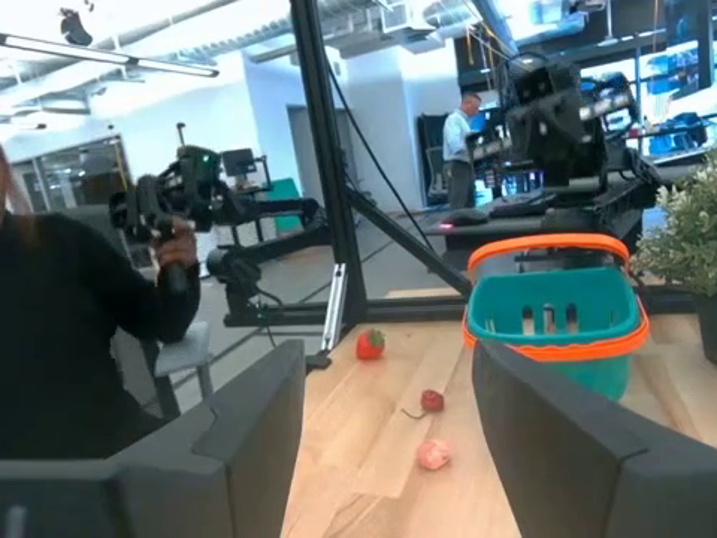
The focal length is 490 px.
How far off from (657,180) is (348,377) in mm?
626

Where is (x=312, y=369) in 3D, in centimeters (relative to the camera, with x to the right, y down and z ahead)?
(-6.6, 14.4, 68.9)

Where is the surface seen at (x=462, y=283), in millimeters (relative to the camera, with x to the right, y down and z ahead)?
(164, 23, 770)

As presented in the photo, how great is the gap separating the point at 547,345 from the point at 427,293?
488 millimetres

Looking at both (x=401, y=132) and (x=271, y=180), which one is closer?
(x=401, y=132)

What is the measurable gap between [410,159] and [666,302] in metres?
3.869

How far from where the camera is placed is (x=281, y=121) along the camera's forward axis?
15.808 feet

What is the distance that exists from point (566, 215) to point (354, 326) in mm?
382

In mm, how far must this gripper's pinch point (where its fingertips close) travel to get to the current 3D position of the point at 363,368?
570

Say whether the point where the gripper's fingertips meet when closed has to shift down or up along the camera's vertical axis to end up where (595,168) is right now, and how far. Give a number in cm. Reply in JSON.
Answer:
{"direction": "up", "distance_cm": 15.0}

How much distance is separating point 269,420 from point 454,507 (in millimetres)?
355

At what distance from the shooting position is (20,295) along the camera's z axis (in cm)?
66.6

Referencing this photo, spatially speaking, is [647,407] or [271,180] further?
[271,180]

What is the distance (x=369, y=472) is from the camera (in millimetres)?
436

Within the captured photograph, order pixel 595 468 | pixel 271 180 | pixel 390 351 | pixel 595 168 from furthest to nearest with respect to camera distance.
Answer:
1. pixel 271 180
2. pixel 390 351
3. pixel 595 168
4. pixel 595 468

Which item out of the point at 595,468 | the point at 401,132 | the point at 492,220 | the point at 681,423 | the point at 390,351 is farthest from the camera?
the point at 401,132

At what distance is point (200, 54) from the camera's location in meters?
4.564

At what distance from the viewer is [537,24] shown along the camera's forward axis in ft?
13.461

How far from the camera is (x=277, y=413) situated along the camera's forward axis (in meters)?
0.076

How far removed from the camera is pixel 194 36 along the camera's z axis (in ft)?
14.485

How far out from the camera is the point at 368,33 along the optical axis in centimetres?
431.8

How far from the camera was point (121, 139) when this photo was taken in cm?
458.9

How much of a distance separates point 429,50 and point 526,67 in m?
4.068

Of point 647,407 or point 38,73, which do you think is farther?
point 38,73

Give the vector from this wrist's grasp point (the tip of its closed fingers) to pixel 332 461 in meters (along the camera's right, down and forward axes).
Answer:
(-0.034, 0.166, 0.355)

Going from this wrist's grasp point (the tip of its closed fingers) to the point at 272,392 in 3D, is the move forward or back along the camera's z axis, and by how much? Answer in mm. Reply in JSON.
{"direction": "back", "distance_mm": 32}

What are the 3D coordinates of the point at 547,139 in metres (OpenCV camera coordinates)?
(0.208, -0.142, 0.534)
